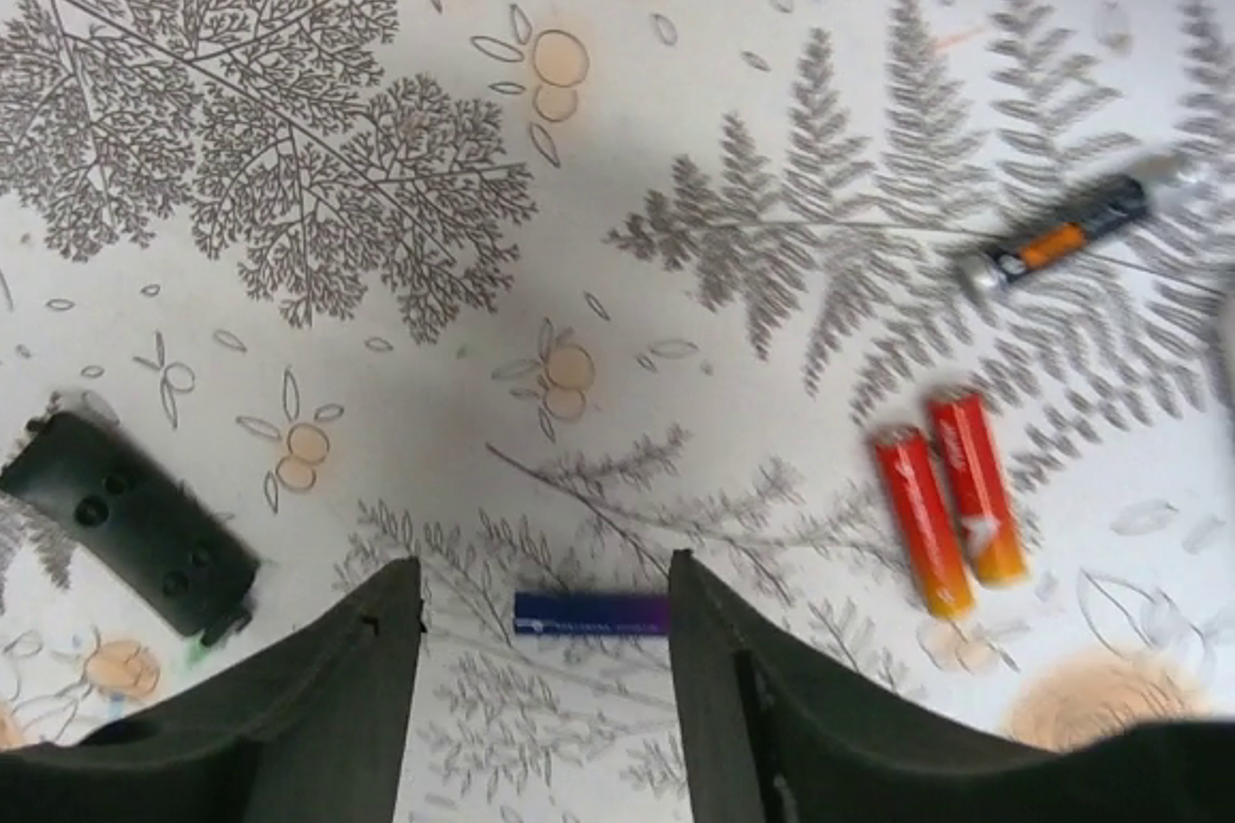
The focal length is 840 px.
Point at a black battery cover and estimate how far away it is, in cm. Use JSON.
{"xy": [131, 526], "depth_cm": 19.3}
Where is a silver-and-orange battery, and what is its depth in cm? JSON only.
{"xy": [1060, 242], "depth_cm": 15.4}
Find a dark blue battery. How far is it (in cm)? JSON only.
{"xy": [590, 614], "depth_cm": 19.0}
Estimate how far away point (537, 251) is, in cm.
17.1
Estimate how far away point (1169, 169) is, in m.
0.15
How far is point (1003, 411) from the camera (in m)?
0.17
